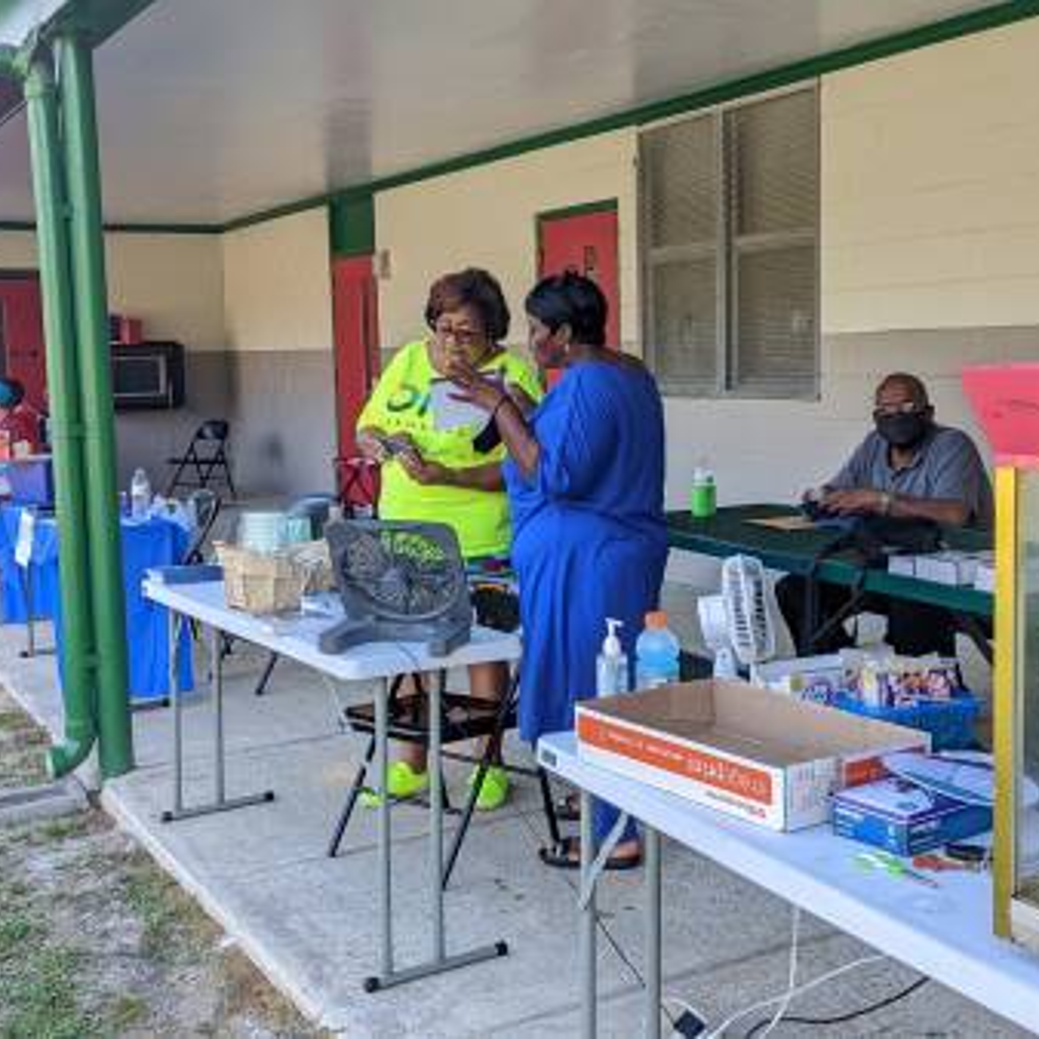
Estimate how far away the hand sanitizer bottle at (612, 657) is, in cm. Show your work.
Edge pixels: (612, 618), (612, 695)
True span ~ 14.4 cm
Span in pixels = 695 - 618 = 77 px
Focal length ~ 1490 px
Depth = focal length * true span / span in pixels = 1490 * 14.4 / 77 = 278.6 cm
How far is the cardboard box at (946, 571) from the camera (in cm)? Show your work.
Edge pixels: (915, 566), (976, 570)
True span ~ 15.9 cm
Span in pixels = sqrt((976 - 915)**2 + (570 - 566)**2) = 61 px
Depth = focal length * true span / span in pixels = 1490 * 15.9 / 61 = 388.4 cm
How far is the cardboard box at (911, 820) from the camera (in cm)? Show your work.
Edge pixels: (836, 794), (973, 837)
True span ~ 18.1 cm
Span in pixels = sqrt((973 - 836)**2 + (837 - 794)**2) = 144 px
Depth = focal length * true span / span in pixels = 1490 * 18.1 / 144 = 187.3 cm
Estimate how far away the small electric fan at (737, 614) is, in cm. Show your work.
Edge pixels: (727, 557), (746, 673)
True span ~ 20.8 cm
Span in pixels = sqrt((746 - 727)**2 + (673 - 557)**2) = 118 px
Depth = focal length * true span / span in pixels = 1490 * 20.8 / 118 = 262.6 cm
